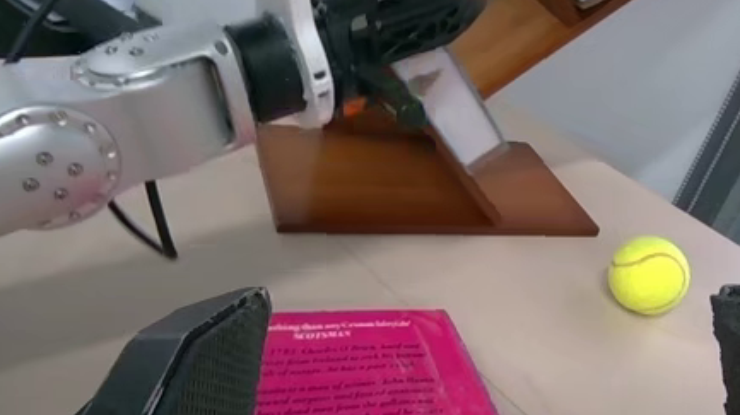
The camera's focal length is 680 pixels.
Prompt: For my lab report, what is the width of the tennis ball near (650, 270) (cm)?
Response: approximately 5.8 centimetres

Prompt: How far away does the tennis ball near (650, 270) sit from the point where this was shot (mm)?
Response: approximately 494 millimetres

